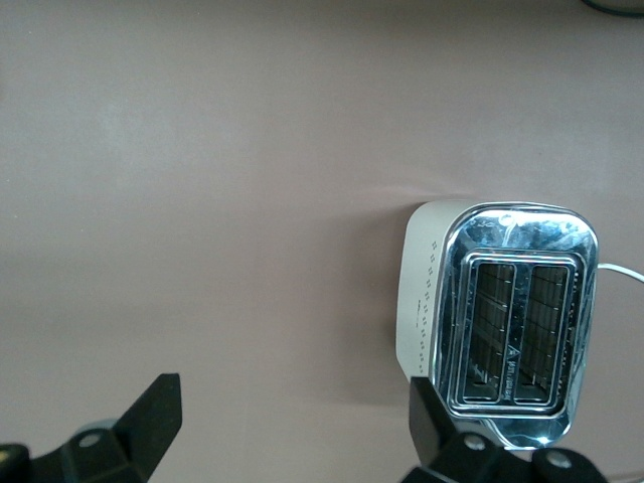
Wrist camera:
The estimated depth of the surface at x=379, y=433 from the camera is 57.8 centimeters.
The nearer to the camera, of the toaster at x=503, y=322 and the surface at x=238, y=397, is the toaster at x=503, y=322.
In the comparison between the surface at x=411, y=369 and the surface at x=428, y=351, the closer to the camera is the surface at x=428, y=351.
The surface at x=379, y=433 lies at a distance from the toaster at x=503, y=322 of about 29.9 centimeters.
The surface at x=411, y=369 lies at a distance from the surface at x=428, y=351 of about 7.8 centimeters.
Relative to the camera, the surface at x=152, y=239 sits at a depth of 52.7 centimeters.
